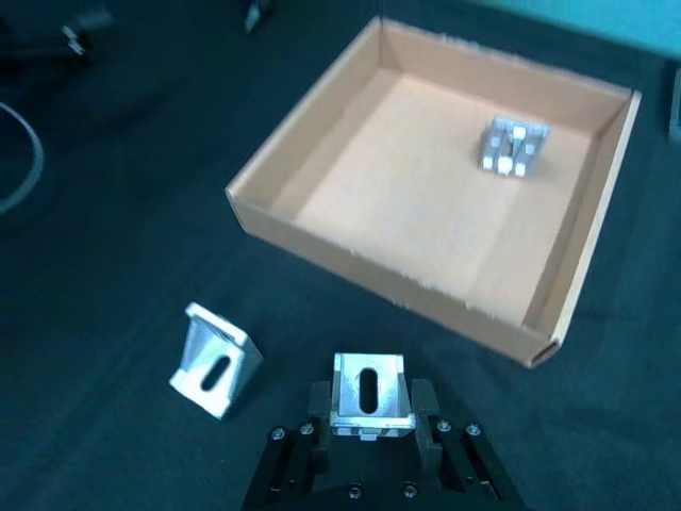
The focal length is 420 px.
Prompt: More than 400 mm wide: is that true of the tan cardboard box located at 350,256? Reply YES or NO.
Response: NO.

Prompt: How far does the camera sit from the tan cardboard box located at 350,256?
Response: The tan cardboard box located at 350,256 sits about 235 mm away.

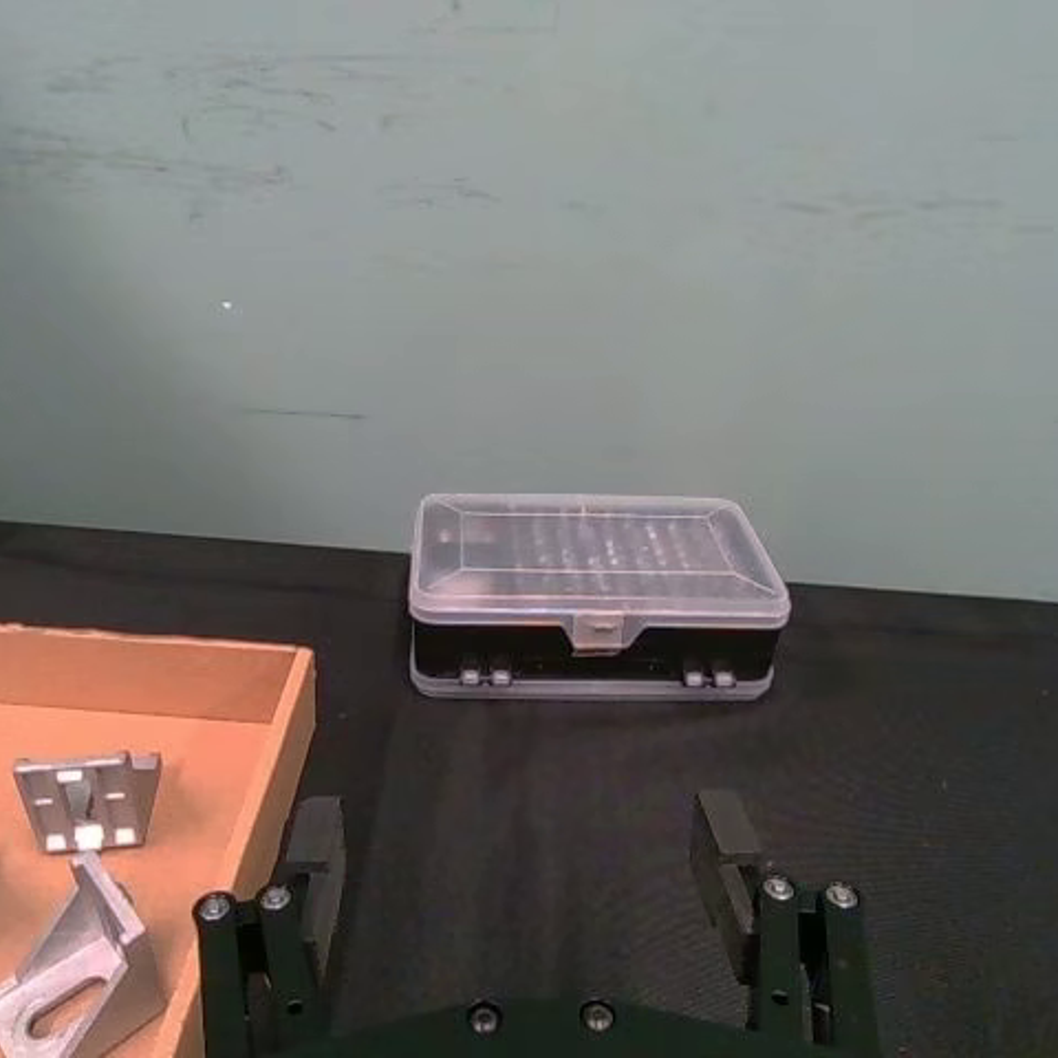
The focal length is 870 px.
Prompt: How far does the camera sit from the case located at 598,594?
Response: The case located at 598,594 sits about 356 mm away.

